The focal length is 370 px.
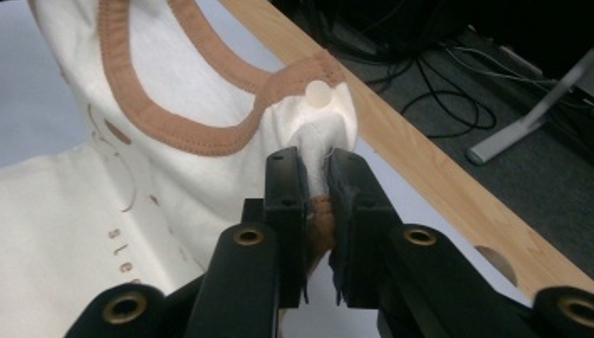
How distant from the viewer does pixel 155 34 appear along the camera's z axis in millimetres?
160

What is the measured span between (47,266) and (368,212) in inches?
10.08

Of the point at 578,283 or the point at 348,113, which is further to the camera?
the point at 578,283

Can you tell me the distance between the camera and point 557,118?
5.439 ft

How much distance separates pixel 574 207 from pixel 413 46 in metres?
0.87

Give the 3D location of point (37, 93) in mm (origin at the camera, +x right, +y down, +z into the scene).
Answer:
(-250, -73, 334)

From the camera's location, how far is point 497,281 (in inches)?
12.60

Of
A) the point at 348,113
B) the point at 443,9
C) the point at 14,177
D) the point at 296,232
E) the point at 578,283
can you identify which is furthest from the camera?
the point at 443,9

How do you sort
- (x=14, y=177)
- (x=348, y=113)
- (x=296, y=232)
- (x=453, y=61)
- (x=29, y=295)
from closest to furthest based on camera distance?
(x=296, y=232) → (x=348, y=113) → (x=29, y=295) → (x=14, y=177) → (x=453, y=61)

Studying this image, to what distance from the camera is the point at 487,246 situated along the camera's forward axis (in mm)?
368

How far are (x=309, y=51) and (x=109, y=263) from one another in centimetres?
37.8

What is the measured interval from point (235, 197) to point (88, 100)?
8.4 cm

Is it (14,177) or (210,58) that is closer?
(210,58)

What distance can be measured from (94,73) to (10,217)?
0.574 ft

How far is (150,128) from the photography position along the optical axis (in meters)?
0.15

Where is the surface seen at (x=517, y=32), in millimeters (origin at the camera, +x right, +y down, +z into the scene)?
(1080, -669, 1829)

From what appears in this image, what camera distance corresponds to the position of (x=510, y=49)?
1.89 m

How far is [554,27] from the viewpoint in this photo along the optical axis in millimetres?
1700

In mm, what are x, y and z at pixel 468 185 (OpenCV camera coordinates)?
(190, 18, 415)

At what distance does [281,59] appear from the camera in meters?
0.48

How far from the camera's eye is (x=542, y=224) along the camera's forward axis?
125.2 cm

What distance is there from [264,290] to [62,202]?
278 mm
